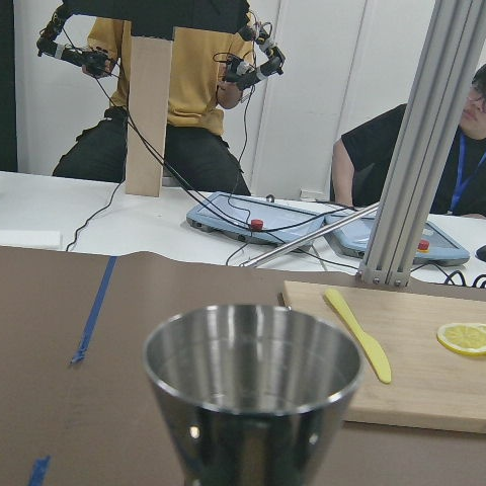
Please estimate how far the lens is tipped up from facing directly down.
67°
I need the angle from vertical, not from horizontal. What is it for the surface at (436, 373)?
89°
